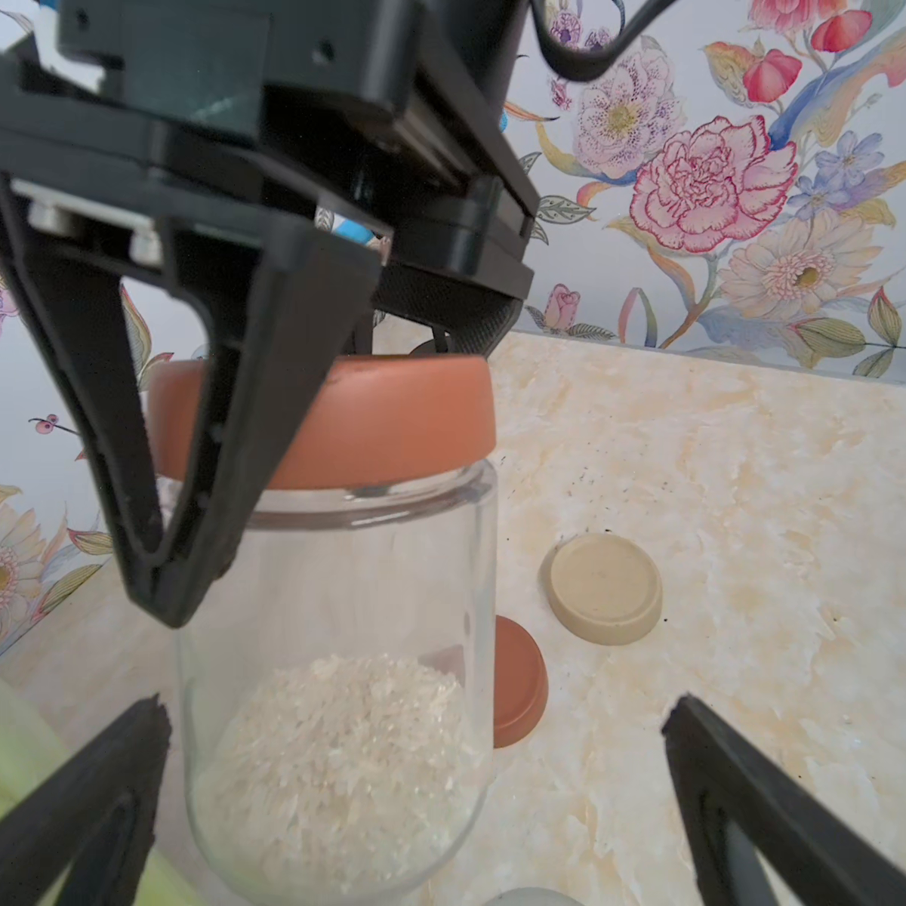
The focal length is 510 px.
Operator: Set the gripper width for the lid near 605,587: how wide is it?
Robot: About 8.3 centimeters.
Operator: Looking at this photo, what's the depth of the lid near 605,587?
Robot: Estimated at 38.7 centimeters.
